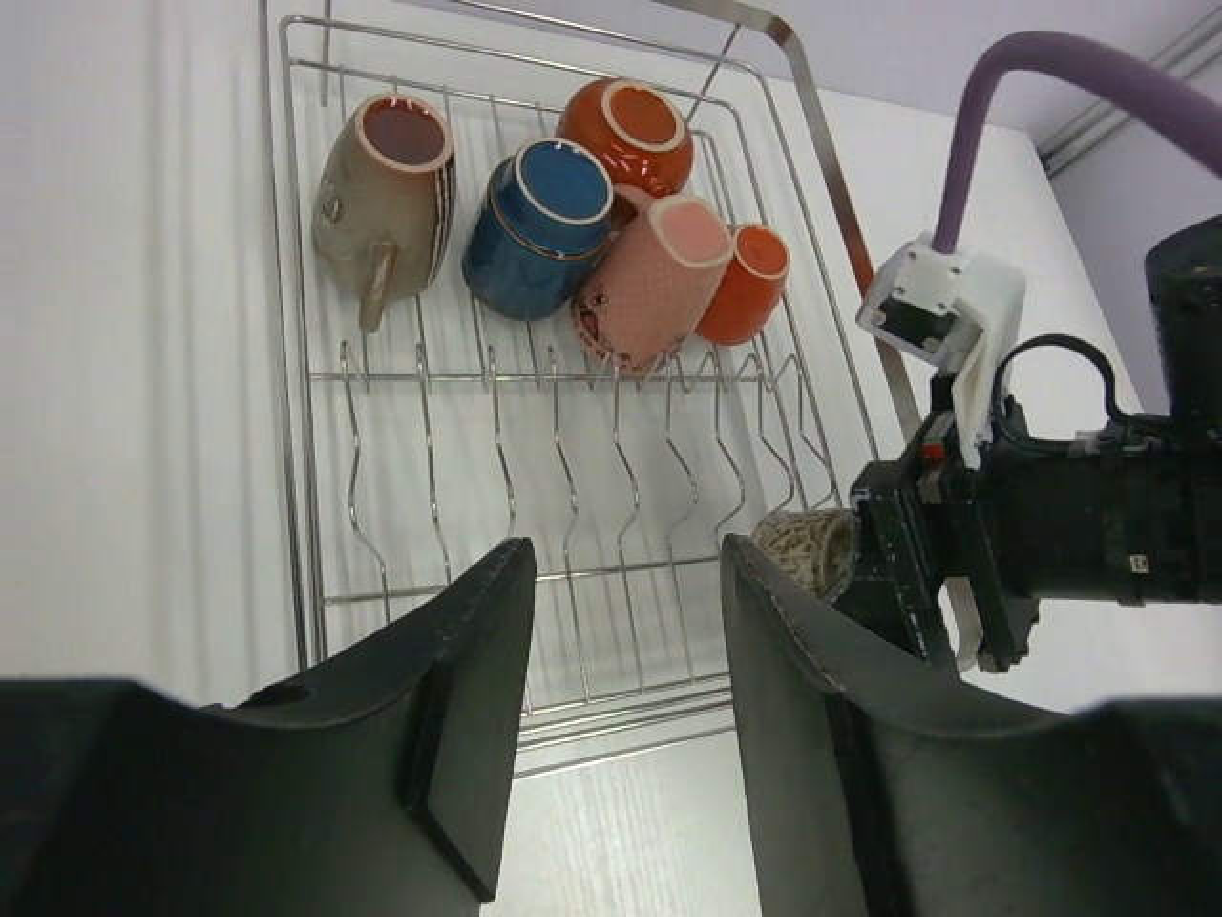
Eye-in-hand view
Q: Once the image is turned upside down by a half-turn rotation, is the pink cup at (642, 300) on the right or left of the beige cup at (384, 209)?
A: left
Q: With x increasing rightward, is the step dx from the beige cup at (384, 209) to the image centre positive?
A: yes
